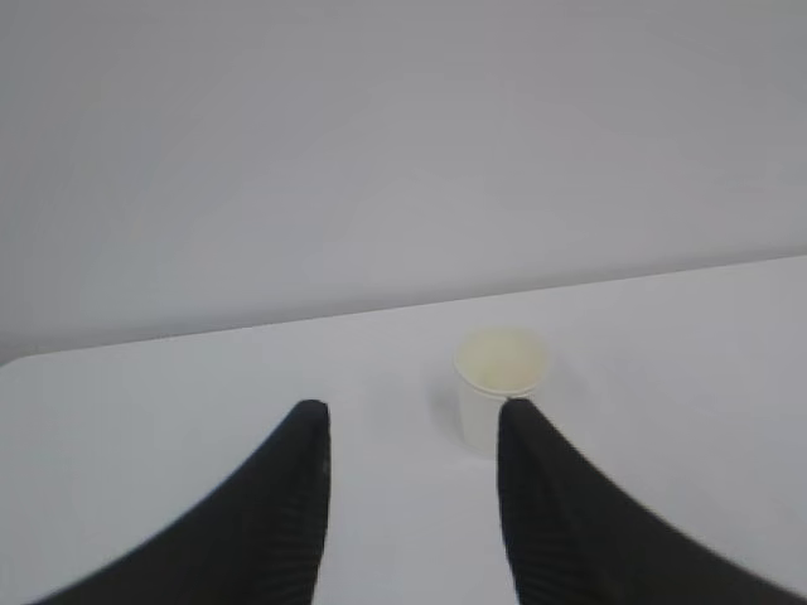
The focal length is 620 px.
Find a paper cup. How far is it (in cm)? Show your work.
Pixel: (499, 362)
Edge pixels: (461, 425), (523, 329)
Apparent size = sqrt((523 - 461)^2 + (425 - 329)^2) = 114 px
Actual size: about 8.6 cm
Distance = focal length * actual size / apparent size = 620 * 8.6 / 114 = 46.8 cm
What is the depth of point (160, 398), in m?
0.547
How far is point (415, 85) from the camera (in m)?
0.505
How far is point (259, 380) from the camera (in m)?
0.563
